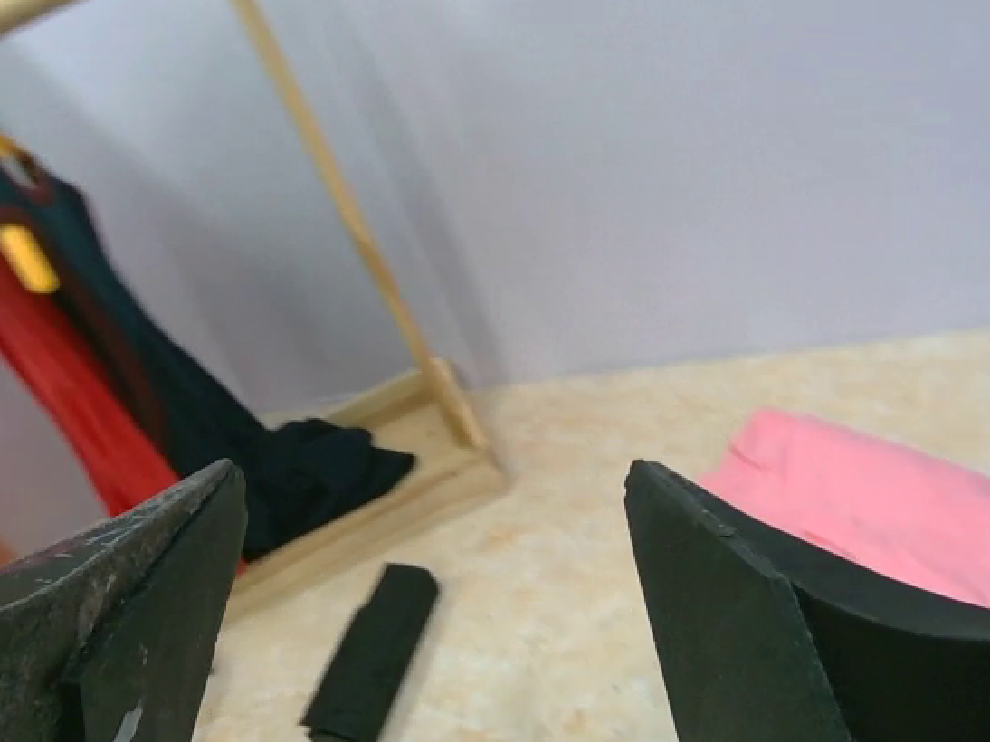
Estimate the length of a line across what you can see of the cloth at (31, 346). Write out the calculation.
Physical size ≈ 5.0 cm
Opposite edges: (10, 365), (64, 320)
Apparent size = √((64 - 10)² + (365 - 320)²) = 70 px
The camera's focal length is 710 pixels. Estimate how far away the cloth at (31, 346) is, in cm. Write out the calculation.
Depth = focal length × physical size / apparent size = 710 × 5.0 / 70 = 50.7 cm
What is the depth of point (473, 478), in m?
0.71
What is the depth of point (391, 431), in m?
0.89
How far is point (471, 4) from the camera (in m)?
0.64
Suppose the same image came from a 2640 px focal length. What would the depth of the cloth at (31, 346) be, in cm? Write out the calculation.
Depth = focal length × physical size / apparent size = 2640 × 5.0 / 70 = 188.6 cm
